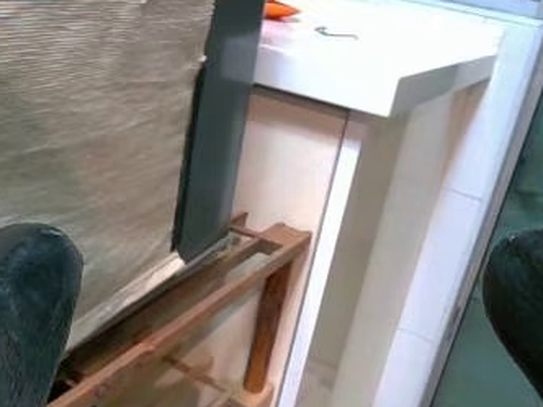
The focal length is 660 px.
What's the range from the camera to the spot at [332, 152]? Maybe 61.8 cm.
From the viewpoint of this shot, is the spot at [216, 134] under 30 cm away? No
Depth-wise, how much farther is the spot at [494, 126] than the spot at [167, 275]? By about 62.7 cm.
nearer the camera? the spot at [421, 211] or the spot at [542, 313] The spot at [542, 313].
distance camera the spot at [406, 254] It's roughly 101.4 cm from the lens.
